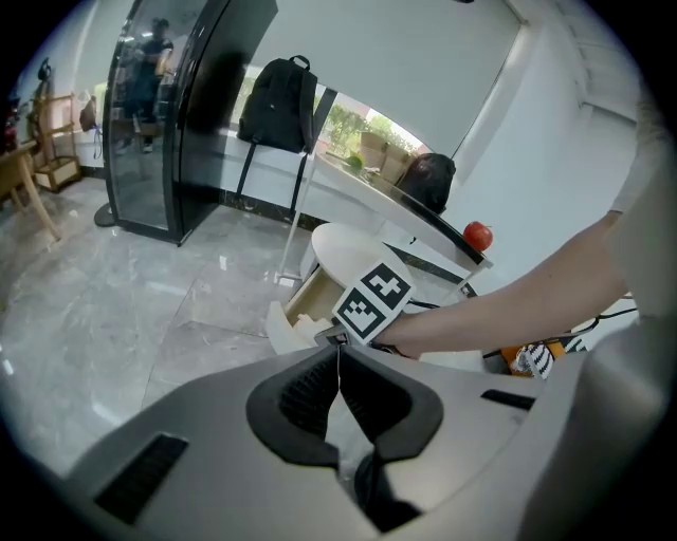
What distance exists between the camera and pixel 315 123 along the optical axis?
2.495 ft

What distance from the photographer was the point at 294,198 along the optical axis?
2.749ft

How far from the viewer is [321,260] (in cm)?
49.0

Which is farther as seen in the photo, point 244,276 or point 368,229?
point 368,229

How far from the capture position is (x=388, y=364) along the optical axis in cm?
7.7

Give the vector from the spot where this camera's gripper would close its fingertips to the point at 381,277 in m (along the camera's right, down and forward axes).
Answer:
(0.044, -0.043, 0.086)

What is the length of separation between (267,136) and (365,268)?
741 millimetres

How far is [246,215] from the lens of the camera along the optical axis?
2.815 feet

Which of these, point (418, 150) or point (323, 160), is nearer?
point (323, 160)

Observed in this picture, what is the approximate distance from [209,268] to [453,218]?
4.886 ft

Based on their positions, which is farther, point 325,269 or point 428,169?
point 428,169

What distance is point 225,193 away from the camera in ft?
2.540

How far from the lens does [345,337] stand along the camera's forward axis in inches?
9.48

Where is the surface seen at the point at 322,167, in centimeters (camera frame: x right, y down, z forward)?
(-3.7, -21.2, 30.2)

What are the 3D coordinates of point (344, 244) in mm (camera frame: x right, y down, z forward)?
(18, -97, 634)

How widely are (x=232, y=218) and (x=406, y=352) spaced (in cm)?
99.1

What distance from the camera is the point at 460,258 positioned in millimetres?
250

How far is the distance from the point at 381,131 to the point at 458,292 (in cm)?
165.7

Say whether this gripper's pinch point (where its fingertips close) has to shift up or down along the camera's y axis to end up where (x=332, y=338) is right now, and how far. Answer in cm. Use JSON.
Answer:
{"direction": "down", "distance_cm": 6.3}

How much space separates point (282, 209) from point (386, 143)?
0.706m

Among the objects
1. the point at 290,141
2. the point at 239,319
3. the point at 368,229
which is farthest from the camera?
the point at 368,229

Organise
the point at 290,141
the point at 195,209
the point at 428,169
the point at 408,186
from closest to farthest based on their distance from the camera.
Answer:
the point at 195,209 < the point at 290,141 < the point at 428,169 < the point at 408,186

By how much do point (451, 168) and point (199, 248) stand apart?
1.328 meters

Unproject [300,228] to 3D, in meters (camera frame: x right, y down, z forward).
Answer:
(-0.250, -0.257, 0.997)

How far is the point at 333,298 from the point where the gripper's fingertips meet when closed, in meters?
0.435

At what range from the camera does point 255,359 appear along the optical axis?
0.382 metres

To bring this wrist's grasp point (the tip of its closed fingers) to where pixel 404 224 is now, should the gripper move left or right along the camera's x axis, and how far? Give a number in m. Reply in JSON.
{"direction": "right", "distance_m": 0.097}
